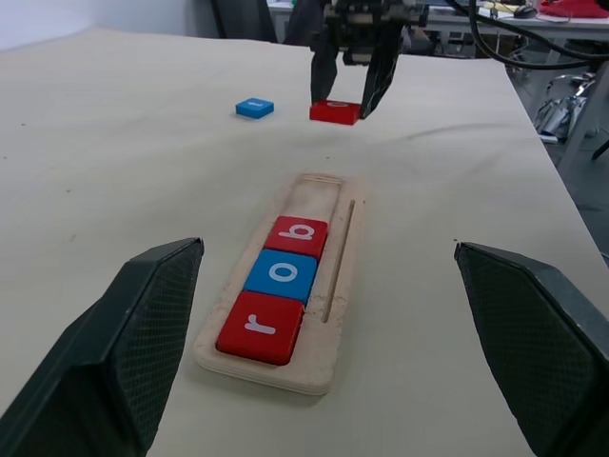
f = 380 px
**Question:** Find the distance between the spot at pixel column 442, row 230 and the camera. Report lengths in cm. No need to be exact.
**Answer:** 25 cm

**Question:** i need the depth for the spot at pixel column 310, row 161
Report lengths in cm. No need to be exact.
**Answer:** 33 cm

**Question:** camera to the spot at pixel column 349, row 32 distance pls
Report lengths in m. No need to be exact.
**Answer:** 0.29 m

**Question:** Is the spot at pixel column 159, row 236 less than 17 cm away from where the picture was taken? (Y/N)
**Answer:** N

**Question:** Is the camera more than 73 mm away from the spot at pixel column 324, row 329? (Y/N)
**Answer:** Y

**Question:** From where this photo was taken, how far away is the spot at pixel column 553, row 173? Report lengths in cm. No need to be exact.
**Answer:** 32 cm

